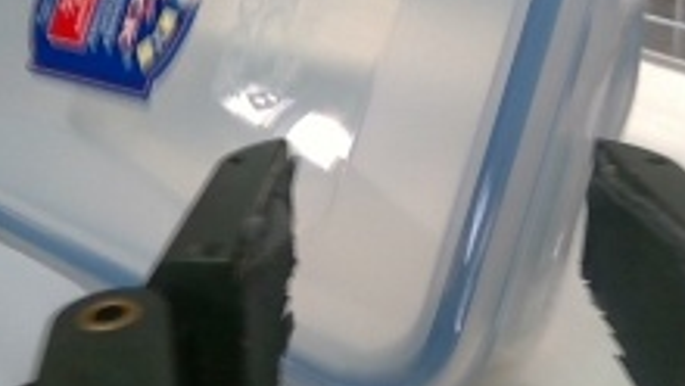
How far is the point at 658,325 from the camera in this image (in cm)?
7.7

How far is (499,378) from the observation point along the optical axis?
0.348m

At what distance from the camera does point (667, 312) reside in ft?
0.244

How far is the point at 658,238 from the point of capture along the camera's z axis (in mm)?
76

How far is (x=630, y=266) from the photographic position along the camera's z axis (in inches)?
3.25

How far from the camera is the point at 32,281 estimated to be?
519mm

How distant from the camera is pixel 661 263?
0.076 m
